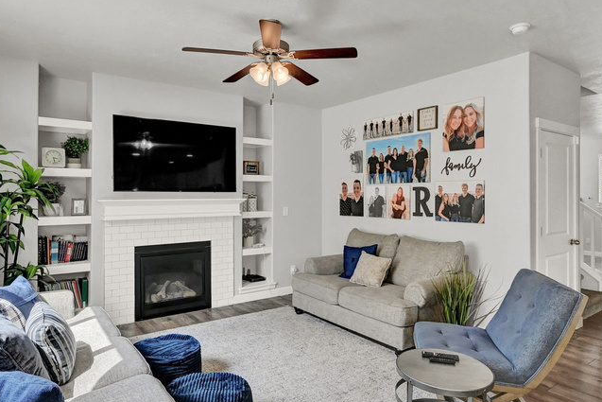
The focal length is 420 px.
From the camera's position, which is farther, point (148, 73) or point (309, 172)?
point (309, 172)

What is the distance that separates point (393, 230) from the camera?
4.97 m

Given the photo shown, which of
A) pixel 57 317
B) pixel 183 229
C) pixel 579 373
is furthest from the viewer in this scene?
pixel 183 229

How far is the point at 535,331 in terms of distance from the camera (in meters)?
2.37

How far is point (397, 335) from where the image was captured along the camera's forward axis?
347 cm

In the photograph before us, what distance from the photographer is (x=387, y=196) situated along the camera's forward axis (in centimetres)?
505

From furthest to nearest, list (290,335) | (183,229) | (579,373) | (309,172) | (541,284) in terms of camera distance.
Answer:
1. (309,172)
2. (183,229)
3. (290,335)
4. (579,373)
5. (541,284)

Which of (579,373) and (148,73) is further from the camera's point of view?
(148,73)

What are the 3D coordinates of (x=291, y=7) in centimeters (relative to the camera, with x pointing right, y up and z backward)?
(-6, 127, -277)

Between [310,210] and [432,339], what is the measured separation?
3355 millimetres

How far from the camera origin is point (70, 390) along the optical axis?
1.96m

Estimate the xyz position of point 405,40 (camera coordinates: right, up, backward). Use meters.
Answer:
(0.84, 1.28, -3.37)

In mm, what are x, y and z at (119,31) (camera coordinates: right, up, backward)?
(-1386, 1293, -3199)

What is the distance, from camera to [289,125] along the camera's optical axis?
5639 millimetres

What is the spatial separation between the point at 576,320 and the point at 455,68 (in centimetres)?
266

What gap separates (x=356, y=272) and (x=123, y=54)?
10.1 feet

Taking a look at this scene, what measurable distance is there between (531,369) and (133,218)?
3735mm

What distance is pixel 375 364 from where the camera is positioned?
3.31 metres

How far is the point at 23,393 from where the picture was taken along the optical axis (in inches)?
49.4

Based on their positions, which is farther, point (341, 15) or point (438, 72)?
point (438, 72)

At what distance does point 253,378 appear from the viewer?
3.01 m

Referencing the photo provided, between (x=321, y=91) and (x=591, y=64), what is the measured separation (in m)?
2.67

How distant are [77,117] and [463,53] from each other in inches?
157
